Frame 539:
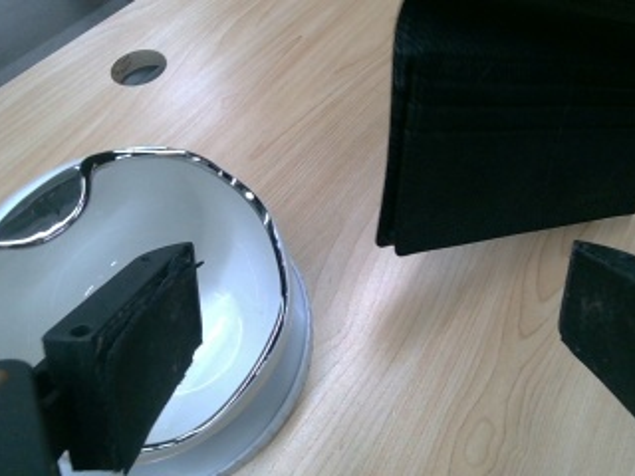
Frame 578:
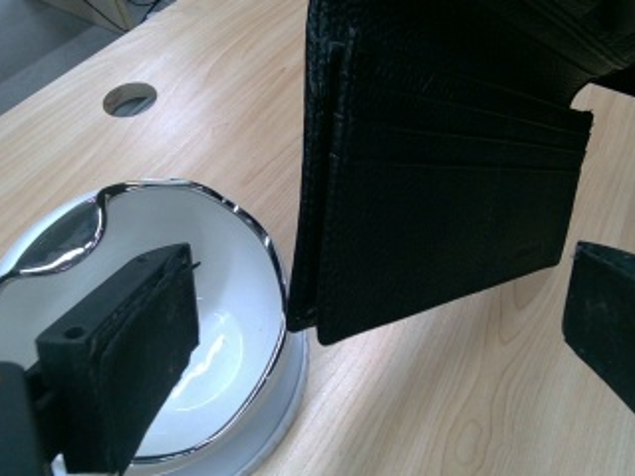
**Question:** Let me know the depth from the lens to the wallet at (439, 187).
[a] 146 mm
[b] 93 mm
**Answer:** a

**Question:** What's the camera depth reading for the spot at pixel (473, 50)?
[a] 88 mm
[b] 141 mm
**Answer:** b

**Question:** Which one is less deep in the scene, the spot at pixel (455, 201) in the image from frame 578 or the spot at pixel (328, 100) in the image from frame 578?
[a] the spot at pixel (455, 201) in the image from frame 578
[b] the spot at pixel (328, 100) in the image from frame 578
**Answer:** b

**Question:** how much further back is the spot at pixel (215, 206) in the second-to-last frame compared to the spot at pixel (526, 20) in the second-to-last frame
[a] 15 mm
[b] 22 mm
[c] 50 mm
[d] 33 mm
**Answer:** c

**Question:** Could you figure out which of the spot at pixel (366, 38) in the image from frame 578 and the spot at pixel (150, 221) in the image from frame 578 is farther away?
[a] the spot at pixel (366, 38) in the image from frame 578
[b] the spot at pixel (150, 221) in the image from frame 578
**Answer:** b

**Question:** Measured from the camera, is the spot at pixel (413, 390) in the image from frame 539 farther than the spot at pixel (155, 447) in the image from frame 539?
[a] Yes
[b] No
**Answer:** a

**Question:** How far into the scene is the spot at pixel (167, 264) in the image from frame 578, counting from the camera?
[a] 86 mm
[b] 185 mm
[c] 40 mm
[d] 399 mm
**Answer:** a

